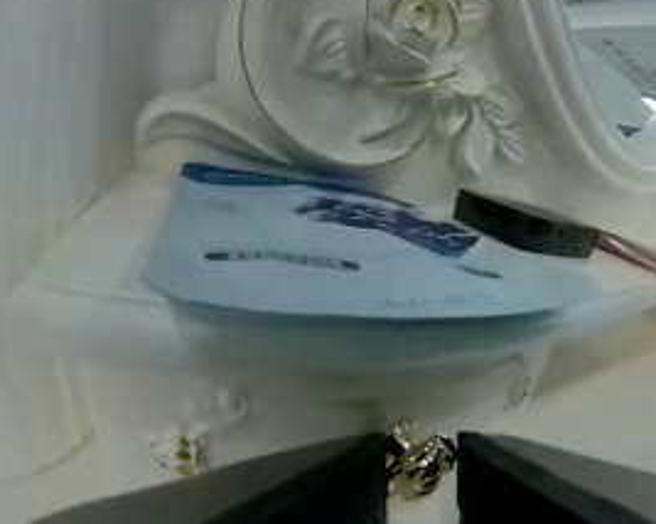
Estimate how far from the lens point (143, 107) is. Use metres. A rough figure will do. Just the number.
0.17
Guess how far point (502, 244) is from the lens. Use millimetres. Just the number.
160
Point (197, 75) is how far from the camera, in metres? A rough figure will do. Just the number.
0.19
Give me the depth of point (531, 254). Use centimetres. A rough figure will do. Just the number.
16
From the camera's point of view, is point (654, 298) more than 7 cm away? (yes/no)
Yes.
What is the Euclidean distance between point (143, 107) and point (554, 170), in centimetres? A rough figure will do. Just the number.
27
